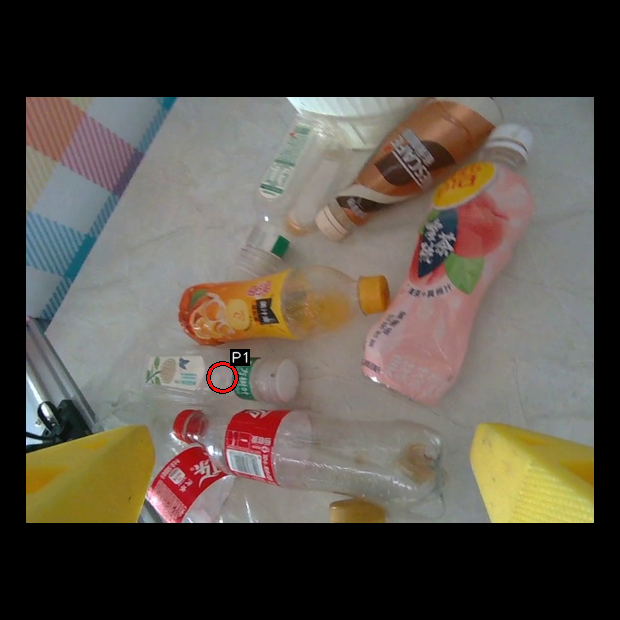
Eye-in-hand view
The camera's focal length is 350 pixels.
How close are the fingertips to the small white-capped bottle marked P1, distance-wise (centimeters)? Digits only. 23.1
